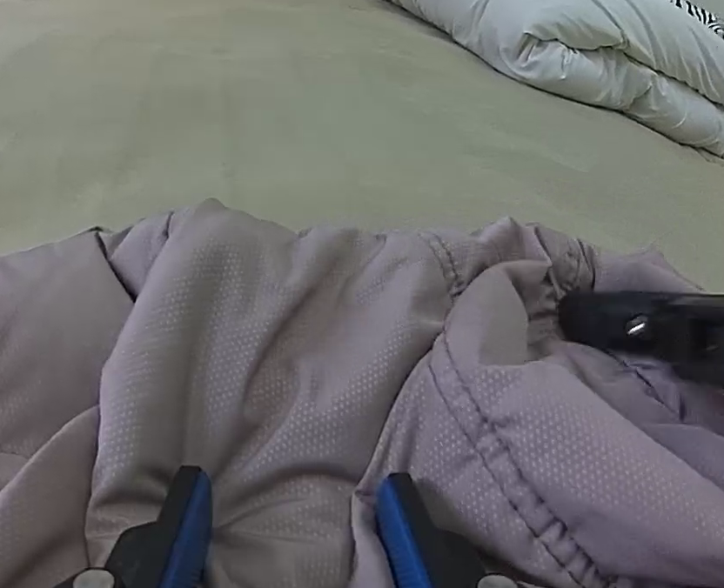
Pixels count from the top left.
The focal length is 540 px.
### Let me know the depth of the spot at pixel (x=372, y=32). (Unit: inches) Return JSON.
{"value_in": 30.9}

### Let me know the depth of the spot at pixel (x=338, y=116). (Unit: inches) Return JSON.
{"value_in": 15.6}

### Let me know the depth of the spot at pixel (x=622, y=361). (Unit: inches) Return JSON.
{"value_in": 6.5}

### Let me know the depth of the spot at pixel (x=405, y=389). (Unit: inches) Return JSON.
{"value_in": 5.3}

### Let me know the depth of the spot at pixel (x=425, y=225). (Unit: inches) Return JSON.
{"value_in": 11.5}

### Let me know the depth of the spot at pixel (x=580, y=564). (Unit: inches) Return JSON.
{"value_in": 4.0}

